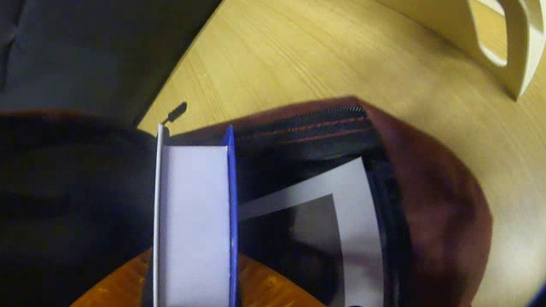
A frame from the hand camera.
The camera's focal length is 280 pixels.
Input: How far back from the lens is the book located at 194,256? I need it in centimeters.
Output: 9.7 centimeters
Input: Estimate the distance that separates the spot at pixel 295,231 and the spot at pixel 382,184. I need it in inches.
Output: 3.0 inches
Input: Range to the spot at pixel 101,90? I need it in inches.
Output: 16.7 inches
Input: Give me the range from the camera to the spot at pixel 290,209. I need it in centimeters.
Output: 21.3 centimeters
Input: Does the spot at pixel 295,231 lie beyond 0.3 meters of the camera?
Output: no
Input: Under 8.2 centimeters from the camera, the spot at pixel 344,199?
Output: no
